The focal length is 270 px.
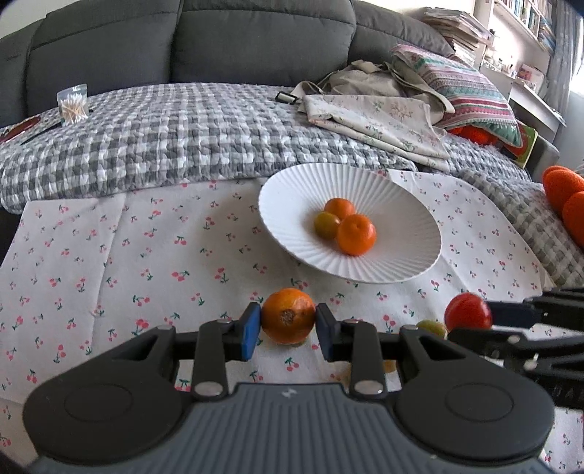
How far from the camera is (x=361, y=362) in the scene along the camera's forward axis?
74 mm

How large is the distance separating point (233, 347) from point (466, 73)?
0.905 metres

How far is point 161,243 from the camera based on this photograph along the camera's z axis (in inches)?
10.70

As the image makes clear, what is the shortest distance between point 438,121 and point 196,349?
0.728m

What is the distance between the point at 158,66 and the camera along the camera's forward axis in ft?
2.067

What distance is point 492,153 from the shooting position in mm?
598

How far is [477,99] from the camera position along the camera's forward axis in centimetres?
52.2

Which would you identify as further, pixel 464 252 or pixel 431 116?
pixel 431 116

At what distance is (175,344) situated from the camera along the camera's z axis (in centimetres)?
8.9

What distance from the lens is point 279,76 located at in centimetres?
71.4

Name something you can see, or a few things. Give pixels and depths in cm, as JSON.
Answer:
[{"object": "cherry-print cloth", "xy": [110, 262], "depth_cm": 24.3}, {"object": "white ribbed plate", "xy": [292, 183], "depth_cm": 33.2}, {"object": "grey sofa", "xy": [219, 44], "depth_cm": 63.6}, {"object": "checked blanket", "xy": [163, 139], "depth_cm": 34.3}]

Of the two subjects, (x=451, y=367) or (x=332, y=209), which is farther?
(x=332, y=209)

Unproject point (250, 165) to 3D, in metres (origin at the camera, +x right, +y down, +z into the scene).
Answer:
(-0.054, -0.111, 0.369)

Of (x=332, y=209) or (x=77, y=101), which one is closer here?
(x=332, y=209)

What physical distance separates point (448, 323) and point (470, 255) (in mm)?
225

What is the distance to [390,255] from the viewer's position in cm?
28.0

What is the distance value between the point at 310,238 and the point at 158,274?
0.526ft

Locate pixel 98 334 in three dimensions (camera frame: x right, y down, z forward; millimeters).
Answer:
(-167, 79, 185)
